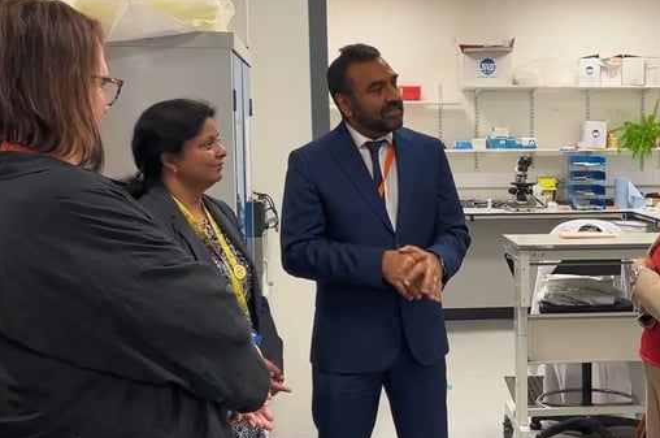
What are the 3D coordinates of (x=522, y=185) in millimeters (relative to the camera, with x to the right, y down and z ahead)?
(1490, -259, 5465)

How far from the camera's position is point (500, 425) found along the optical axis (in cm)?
346

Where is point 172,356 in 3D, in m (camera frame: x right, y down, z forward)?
(-0.21, 0.18, 0.91)

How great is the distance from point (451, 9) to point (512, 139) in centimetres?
119

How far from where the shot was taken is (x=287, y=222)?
1940 millimetres

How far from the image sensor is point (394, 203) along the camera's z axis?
6.36 ft

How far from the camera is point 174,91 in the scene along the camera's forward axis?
6.85 ft

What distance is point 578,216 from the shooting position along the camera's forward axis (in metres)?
5.26

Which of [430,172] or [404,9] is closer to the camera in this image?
[430,172]

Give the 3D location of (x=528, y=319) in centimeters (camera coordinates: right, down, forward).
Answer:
(83, 42, 296)

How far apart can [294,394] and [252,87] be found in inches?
54.1

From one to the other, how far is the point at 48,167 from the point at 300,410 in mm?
2483

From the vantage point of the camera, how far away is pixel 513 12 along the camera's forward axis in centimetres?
589

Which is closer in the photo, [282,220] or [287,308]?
[282,220]

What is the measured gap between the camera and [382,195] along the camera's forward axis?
1928 millimetres

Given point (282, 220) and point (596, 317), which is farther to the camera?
point (596, 317)

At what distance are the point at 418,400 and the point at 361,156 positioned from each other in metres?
0.69

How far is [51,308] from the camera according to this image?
2.79 feet

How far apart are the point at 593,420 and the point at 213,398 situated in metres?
2.69

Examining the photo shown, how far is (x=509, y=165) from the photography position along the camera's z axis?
5.88 m

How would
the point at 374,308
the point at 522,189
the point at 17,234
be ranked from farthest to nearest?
the point at 522,189, the point at 374,308, the point at 17,234

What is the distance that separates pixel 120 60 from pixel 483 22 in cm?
441

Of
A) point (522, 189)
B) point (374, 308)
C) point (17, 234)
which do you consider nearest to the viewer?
point (17, 234)
